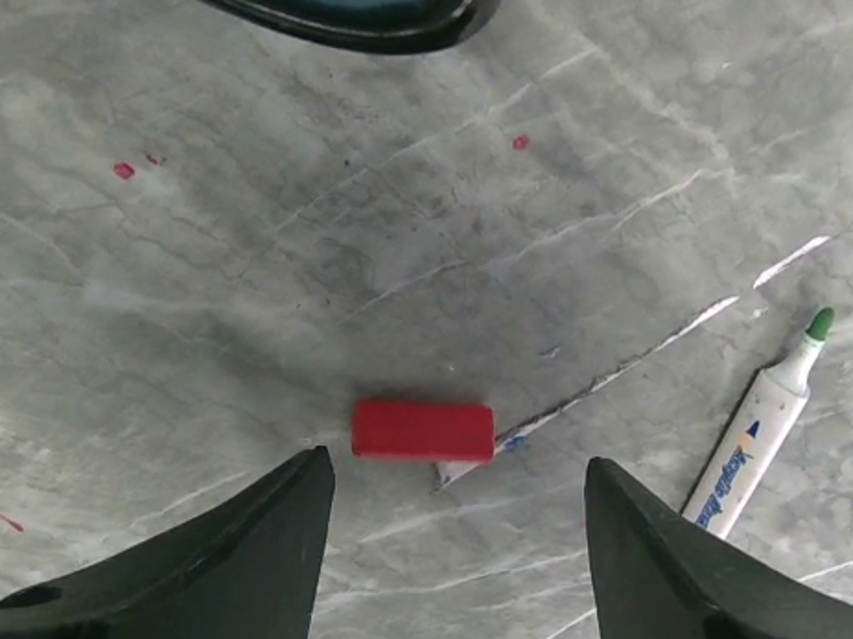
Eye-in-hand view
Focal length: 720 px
**Question:** If this photo were mirrored top-to-bottom, would the cap at (424, 431) appear on the left or right of the green-tipped pen at (759, 431)?
**Answer:** left

**Question:** If the arms must not cross, with one working from the image's left and the other from its right, which object goes to the left arm, the green-tipped pen at (759, 431) or the cap at (424, 431)?
**Answer:** the cap

